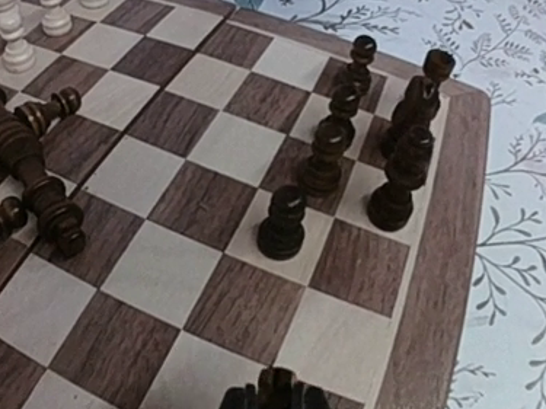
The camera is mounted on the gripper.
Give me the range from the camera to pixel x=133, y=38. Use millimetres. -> 228
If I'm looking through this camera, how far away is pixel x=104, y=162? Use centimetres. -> 18.0
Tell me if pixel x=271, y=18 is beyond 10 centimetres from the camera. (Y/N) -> Y
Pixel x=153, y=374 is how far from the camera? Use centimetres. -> 13.7
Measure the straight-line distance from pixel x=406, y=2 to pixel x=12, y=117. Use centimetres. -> 28.2
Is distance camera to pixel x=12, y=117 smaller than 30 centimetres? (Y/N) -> Y
